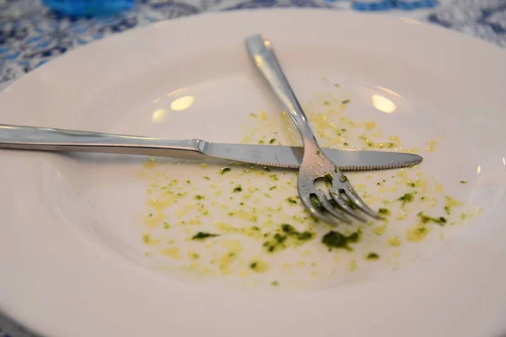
1. Tell me the depth offset from the fork tine located at (318, 211) to the fork handle located at (280, 85). In cm, please.
~9.0cm
2. What is the direct line distance between the fork tine located at (318, 211) and the spot at pixel (246, 23)? In cm, please.
~19.0cm
3. How far is the fork located at (311, 149) to the fork handle located at (280, 85)? In cm, please.
~6.8cm
4. If you measured straight from the knife blade located at (296, 156) to the spot at pixel (60, 82) with a ruler, what would you get? In cm, please.
~15.1cm
5. How far is the spot at pixel (460, 83) from where the picture was taken? In cm, please.
~41.1cm
6. Kindly provide the distance between the spot at pixel (460, 83) and the spot at pixel (476, 13). In cm, please.
~16.8cm
7. What is the distance between the camera and the fork located at (311, 149)? In cm, please.
~37.3cm
8. Distance of the knife blade located at (296, 156) from the lens? In cm, please.
~37.3cm
